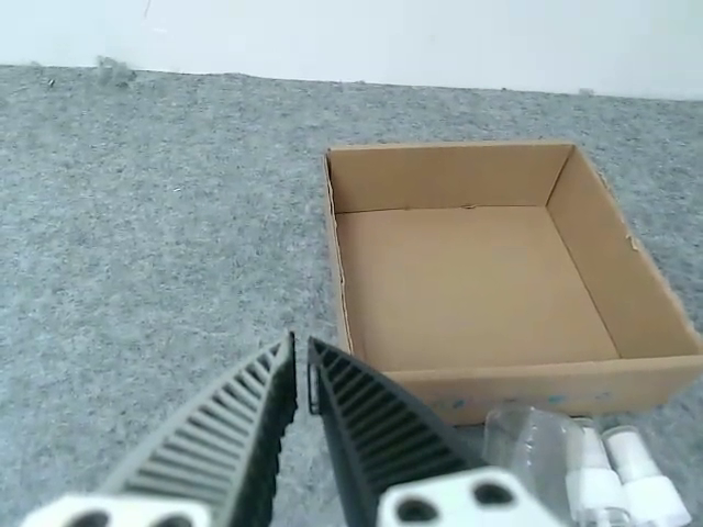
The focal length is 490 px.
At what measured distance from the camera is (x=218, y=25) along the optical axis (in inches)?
16.12

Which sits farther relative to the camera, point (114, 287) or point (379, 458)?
point (114, 287)

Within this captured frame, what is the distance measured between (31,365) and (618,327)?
12.36 inches

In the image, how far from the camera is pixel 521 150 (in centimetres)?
31.0

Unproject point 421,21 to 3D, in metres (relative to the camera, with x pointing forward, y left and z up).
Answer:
(0.402, -0.057, 0.198)

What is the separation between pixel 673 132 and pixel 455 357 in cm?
30.5

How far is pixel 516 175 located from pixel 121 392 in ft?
0.875

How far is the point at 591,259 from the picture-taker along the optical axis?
296mm

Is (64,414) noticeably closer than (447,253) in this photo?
Yes

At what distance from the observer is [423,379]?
0.672 feet

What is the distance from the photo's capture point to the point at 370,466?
8.4cm

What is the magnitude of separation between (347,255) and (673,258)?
215 mm

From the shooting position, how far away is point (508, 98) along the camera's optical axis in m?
0.438

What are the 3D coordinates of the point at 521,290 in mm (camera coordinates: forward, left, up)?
(302, -104, -15)

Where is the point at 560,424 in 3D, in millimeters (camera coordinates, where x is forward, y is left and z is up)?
(218, -92, -69)

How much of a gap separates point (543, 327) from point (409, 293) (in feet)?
0.258

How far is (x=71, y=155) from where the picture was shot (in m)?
0.366

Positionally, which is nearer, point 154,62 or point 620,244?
point 620,244

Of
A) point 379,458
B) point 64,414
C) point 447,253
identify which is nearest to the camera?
point 379,458

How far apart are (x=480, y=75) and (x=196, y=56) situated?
0.815 ft

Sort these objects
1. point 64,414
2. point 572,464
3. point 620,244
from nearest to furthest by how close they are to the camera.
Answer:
1. point 572,464
2. point 64,414
3. point 620,244

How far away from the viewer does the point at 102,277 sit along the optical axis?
0.298 m

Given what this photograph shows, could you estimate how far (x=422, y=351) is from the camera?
0.897ft
